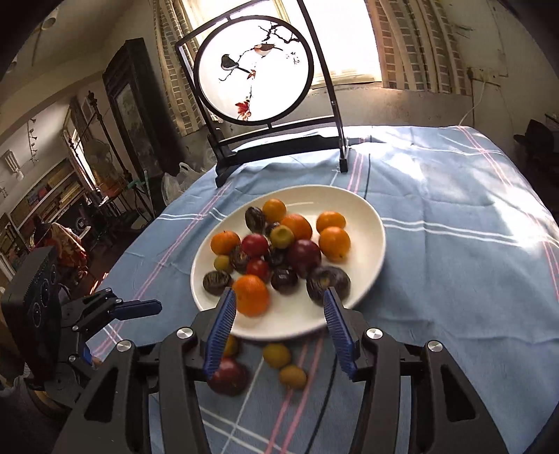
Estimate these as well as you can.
lens-to-point (114, 131) distance (millimetres) = 1415
point (405, 215) camera depth (millimetres) = 279
distant one of point (338, 409), point (344, 235) = point (344, 235)
true distance point (133, 291) to point (338, 409) (millimetres) = 388
